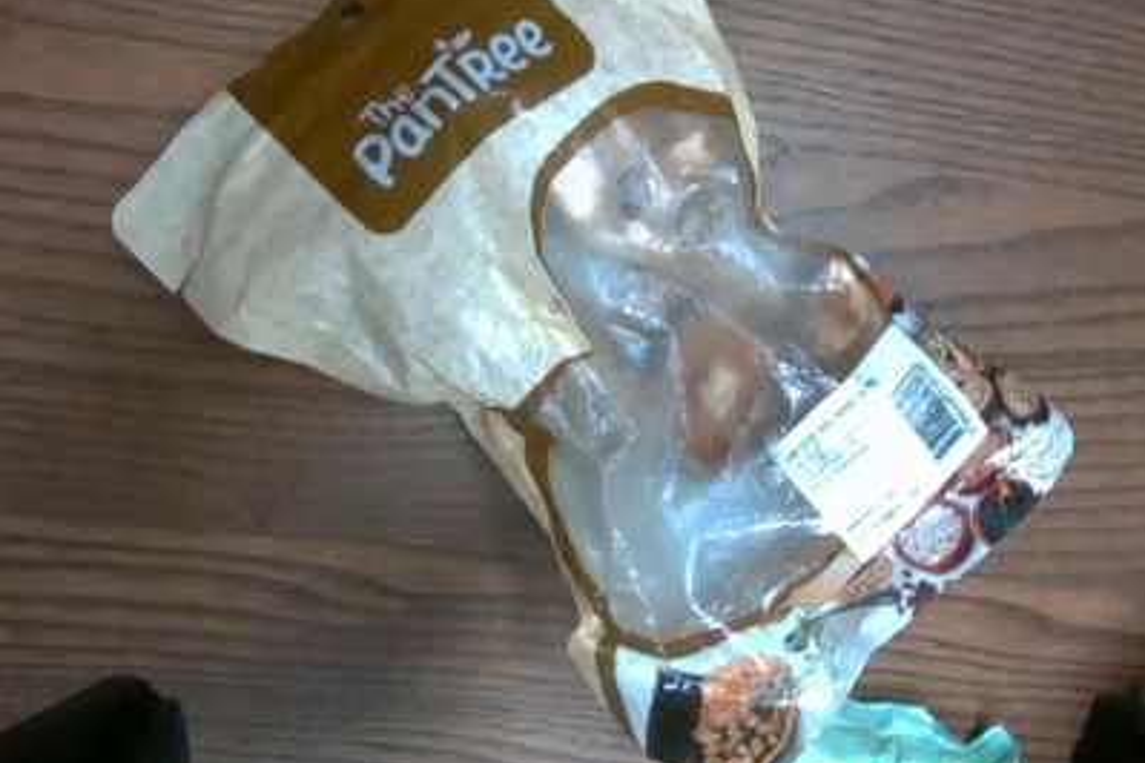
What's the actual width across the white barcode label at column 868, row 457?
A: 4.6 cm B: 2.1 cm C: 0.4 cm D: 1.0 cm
A: 4.6 cm
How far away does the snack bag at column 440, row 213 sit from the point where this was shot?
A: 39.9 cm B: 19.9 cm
B: 19.9 cm
